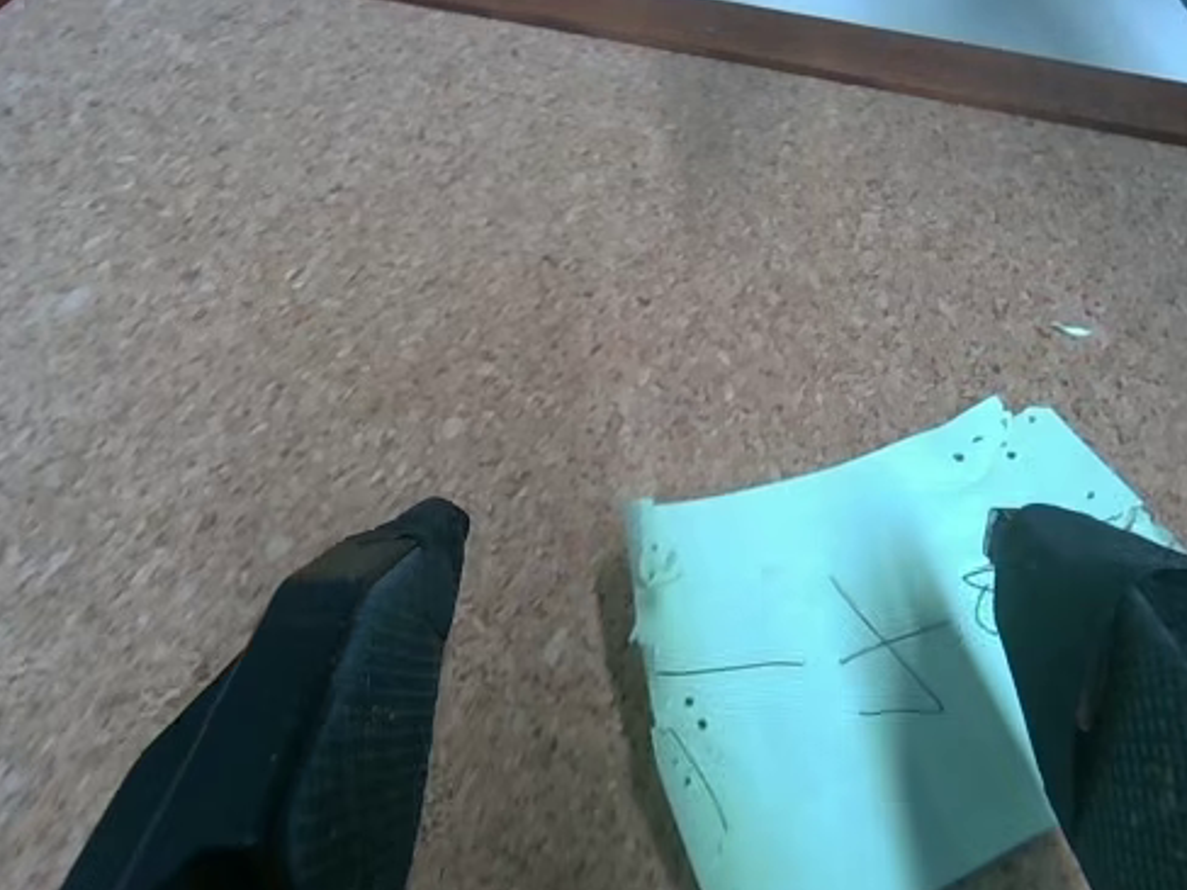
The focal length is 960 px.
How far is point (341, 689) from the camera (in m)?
0.073
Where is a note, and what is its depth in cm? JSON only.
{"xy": [837, 730], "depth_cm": 10.9}
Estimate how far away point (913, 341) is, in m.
0.148
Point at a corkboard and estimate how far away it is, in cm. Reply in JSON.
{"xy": [254, 263], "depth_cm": 15.1}
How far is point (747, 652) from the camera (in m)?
0.113
